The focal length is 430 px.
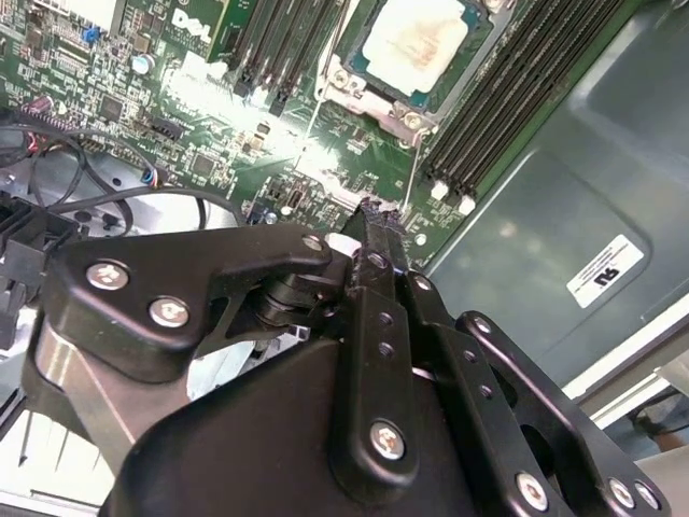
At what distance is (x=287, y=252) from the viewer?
4.26 inches

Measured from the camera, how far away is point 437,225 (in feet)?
0.931

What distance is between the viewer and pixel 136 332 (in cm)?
6.4

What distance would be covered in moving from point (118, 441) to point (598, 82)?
26.2 cm

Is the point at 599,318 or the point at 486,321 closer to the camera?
the point at 486,321

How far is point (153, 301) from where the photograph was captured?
7.0 centimetres

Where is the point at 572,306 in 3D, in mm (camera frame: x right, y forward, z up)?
(95, 175, -21)

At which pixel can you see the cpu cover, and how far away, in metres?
[355,86], 0.231 metres

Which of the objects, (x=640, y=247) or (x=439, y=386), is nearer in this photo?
(x=439, y=386)

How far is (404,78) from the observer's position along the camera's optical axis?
0.224 meters

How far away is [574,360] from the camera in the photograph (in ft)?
0.509

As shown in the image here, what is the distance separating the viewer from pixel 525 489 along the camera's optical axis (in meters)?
0.065

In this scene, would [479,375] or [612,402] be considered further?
[612,402]

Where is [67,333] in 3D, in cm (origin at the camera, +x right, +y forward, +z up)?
(-4.3, 6.6, -1.2)

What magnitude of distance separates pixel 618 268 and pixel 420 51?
0.139m

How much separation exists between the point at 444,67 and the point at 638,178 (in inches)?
4.22

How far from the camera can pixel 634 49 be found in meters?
0.210

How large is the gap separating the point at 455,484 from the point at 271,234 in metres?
0.070
